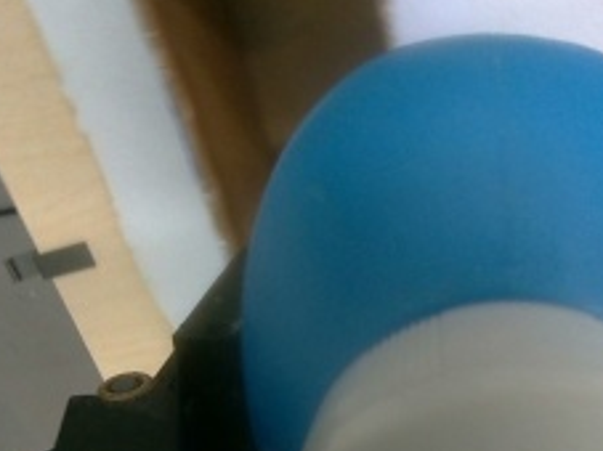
1. Figure out whether the bottle near (492, 205) or pixel (73, 388) is nearer the camera.
the bottle near (492, 205)
2. From where this photo was taken, how far away is pixel (423, 176)?
roughly 77 mm
3. the depth at pixel (118, 67)?
roughly 425 mm
4. Find the real distance, not the image one, between pixel (136, 43) and the bottle near (492, 205).
roughly 389 mm
5. the depth at pixel (136, 43)?
roughly 418 mm
6. What's the length of the vector from pixel (362, 287) to pixel (73, 388)?
roughly 1333 mm
7. How far off is pixel (362, 287) from whoever took this picture?
roughly 77 mm
8. In this picture, how far from the camera is pixel (381, 261)?
roughly 76 mm
